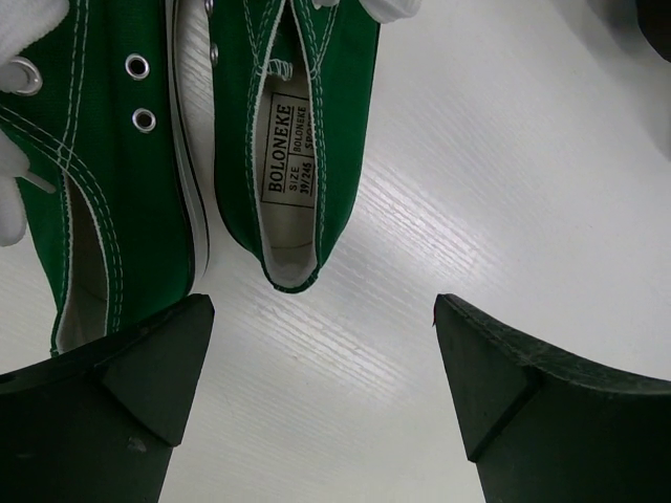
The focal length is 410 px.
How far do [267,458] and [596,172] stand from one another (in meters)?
0.277

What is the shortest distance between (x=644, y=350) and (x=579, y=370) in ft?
1.021

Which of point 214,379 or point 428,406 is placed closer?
point 214,379

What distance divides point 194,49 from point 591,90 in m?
0.223

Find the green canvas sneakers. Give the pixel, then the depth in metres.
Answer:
(106, 177), 0.132 metres

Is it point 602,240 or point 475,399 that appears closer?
point 475,399

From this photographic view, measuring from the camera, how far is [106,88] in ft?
0.429

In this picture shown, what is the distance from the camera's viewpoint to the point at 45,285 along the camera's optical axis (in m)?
0.199

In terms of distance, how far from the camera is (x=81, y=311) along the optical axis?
0.493 ft

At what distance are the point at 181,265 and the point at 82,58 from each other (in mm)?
81

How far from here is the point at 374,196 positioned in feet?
0.747

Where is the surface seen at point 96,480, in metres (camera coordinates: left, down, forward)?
(0.048, 0.045, 0.081)

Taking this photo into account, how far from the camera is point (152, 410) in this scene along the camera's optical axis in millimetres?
104

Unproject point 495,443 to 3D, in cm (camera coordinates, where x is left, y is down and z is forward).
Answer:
(-3.7, 4.4, 9.7)

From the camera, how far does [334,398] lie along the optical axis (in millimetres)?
260

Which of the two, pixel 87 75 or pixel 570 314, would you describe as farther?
pixel 570 314

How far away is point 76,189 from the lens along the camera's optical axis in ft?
0.473

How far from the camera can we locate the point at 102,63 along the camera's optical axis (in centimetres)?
12.9
